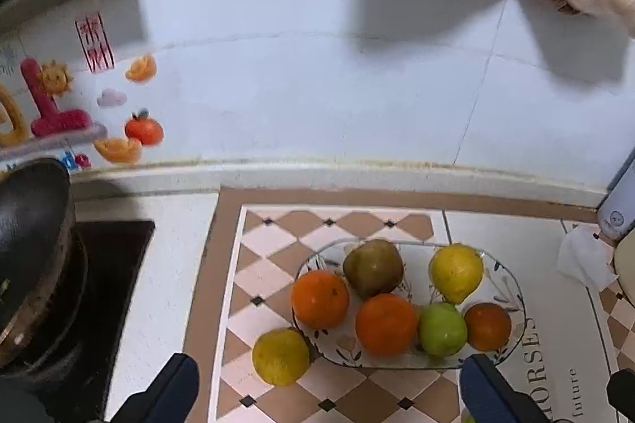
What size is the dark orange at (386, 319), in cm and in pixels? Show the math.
True span ≈ 6.3 cm
Edges: (386, 293), (386, 355)
Apparent span = 355 - 293 = 62 px
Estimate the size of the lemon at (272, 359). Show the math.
True span ≈ 5.6 cm
Edges: (253, 365), (308, 349)
Apparent span = √((308 - 253)² + (365 - 349)²) = 57 px
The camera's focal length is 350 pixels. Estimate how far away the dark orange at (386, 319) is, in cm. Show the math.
Depth = focal length × true span / apparent span = 350 × 6.3 / 62 = 35.6 cm
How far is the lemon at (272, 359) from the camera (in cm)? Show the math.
Depth = focal length × true span / apparent span = 350 × 5.6 / 57 = 34.4 cm
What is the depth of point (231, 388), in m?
0.345
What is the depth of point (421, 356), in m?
0.347
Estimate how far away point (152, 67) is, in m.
0.334
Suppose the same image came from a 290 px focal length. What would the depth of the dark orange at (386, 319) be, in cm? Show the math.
Depth = focal length × true span / apparent span = 290 × 6.3 / 62 = 29.5 cm
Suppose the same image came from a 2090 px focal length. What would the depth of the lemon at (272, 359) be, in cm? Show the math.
Depth = focal length × true span / apparent span = 2090 × 5.6 / 57 = 205.3 cm
